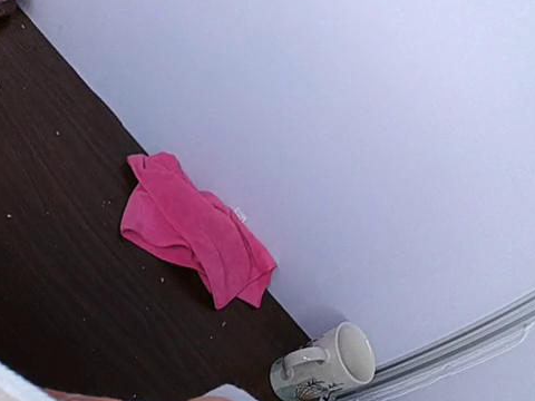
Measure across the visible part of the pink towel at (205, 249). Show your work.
Physical size ≈ 26.9 cm
Opposite edges: (138, 186), (260, 300)
Size in pixels = √((260 − 138)² + (300 − 186)²) = 167 px
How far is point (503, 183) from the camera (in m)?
0.409
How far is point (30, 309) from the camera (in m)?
0.377
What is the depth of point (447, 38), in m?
0.366
